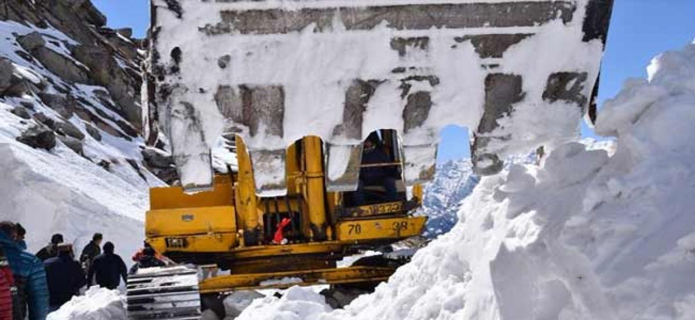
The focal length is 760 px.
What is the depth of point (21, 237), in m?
6.104
